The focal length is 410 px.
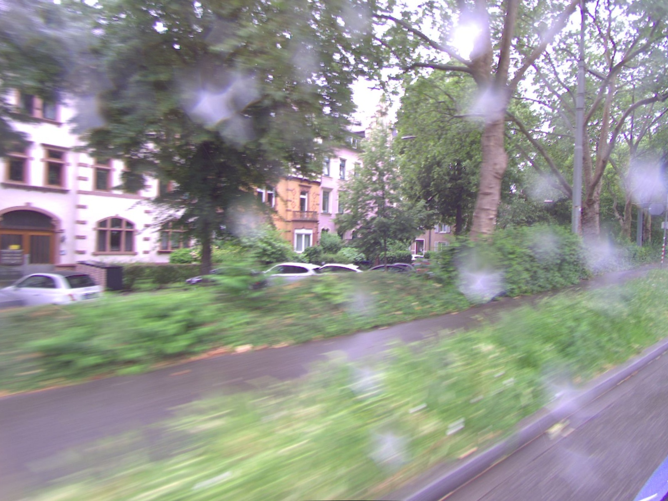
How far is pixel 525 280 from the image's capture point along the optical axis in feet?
36.6

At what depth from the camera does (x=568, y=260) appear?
560 inches

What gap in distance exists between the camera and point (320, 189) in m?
40.0

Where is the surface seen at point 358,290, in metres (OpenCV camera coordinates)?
(0.46, 0.70, 7.52)

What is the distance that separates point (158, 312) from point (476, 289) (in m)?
7.12

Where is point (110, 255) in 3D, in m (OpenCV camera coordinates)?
(-13.72, 0.31, 26.22)

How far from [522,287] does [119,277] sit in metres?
18.1

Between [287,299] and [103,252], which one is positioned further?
[103,252]

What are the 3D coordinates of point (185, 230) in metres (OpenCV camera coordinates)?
(-5.73, -0.76, 16.39)

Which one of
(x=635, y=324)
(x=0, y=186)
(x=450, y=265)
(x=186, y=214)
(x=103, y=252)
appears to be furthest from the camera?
(x=103, y=252)

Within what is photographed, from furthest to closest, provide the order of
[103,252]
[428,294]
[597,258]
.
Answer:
[103,252] → [597,258] → [428,294]

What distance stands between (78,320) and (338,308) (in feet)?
12.1

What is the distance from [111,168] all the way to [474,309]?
24737mm

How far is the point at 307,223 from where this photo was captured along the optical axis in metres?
37.3

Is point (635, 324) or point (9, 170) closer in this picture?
point (635, 324)

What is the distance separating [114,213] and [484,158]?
23.4 m

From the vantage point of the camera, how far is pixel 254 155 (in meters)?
17.8

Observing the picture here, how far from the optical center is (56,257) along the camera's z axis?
80.4 feet

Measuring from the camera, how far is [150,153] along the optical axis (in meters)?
13.0

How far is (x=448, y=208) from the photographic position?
32.6 metres

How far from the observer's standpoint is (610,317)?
624 cm

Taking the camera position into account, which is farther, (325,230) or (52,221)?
(325,230)

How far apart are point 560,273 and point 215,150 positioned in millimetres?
12817
